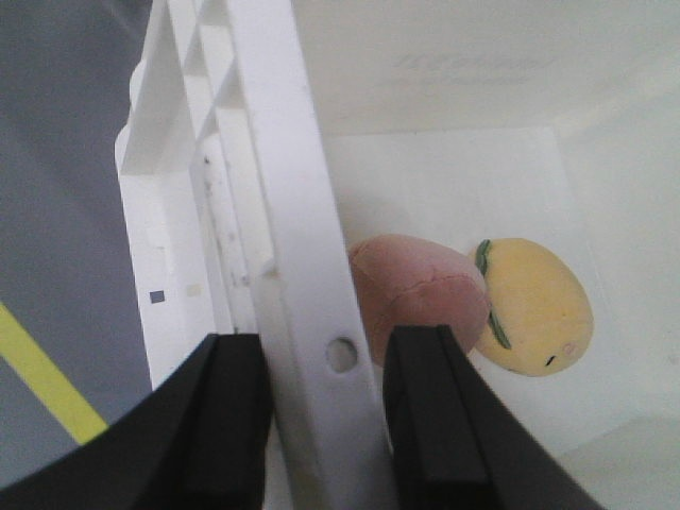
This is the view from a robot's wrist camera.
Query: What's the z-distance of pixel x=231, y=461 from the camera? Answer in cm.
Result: 7.6
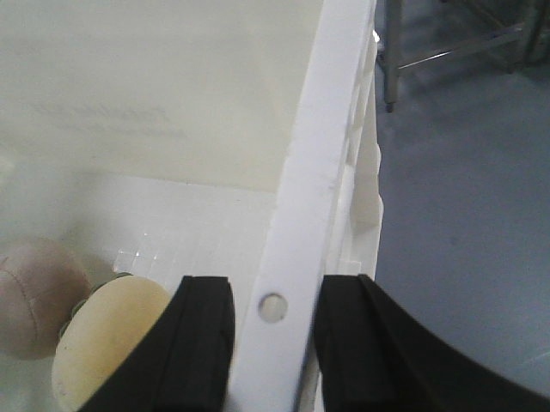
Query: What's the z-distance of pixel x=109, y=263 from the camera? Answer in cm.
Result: 38.2
